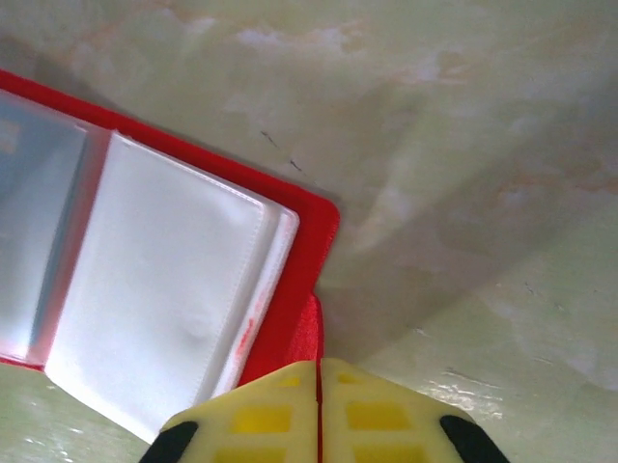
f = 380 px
Seen from the camera, the spot at (350, 359) lies at a depth of twelve centimetres.
The straight-line distance between the spot at (242, 305) and the spot at (156, 95) is eight centimetres.
The distance from the camera to the spot at (242, 305) is twelve centimetres.
The camera sees the spot at (156, 95) at a depth of thirteen centimetres.
Straight-line distance, the spot at (256, 157) to the spot at (353, 310): six centimetres.
From where the picture was taken, the spot at (353, 310) is about twelve centimetres away.
The estimated distance from the spot at (361, 209) to the spot at (21, 140) is twelve centimetres.
